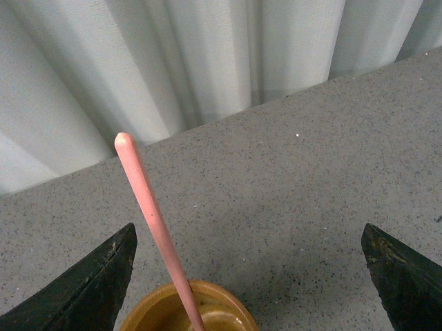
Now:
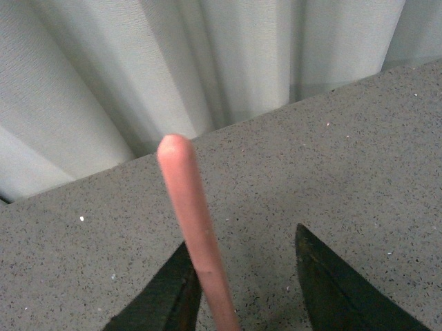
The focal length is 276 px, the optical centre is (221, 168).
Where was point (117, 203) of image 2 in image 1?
[98, 195]
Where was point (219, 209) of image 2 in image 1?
[188, 198]
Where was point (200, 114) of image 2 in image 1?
[172, 116]
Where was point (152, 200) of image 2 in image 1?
[131, 192]
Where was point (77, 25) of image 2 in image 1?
[63, 41]
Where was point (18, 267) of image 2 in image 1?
[8, 255]
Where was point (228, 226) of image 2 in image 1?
[196, 212]
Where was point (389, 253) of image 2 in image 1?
[325, 228]
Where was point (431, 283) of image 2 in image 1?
[354, 249]
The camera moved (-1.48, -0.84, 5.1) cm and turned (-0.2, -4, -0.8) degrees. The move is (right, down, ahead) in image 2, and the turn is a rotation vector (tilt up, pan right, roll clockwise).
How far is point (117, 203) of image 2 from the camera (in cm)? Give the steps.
In image 1: (98, 195)
Lens distortion: small
Corrected for the turn = (98, 195) rotated by (0.2, 4, 0.8) degrees = (120, 192)
Disparity in y = 192 - 203 = -11 px
Pixels from centre = 192 - 168 = 24 px
Depth = (focal length * move down - pixels from centre * move ahead) / disparity = (276 * (-0.84) - 24 * 5.1) / (-11) = (-231.84 - 122.4) / (-11) = -354.24 / (-11) = 32.2 cm
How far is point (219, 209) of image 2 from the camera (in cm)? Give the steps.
In image 1: (188, 198)
Lens distortion: small
Corrected for the turn = (188, 198) rotated by (0.2, 4, 0.8) degrees = (207, 197)
Disparity in x = 207 - 219 = -12 px
Pixels from centre = 207 - 221 = -14 px
Depth = (focal length * move right - pixels from centre * move ahead) / disparity = (276 * (-1.48) - (-14) * 5.1) / (-12) = (-408.48 - (-71.4)) / (-12) = -337.08 / (-12) = 28.1 cm
